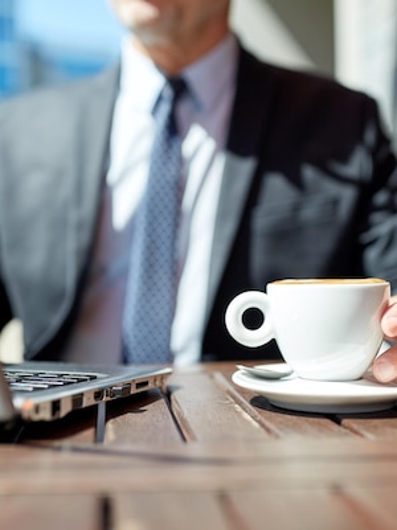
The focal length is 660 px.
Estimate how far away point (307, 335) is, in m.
0.57
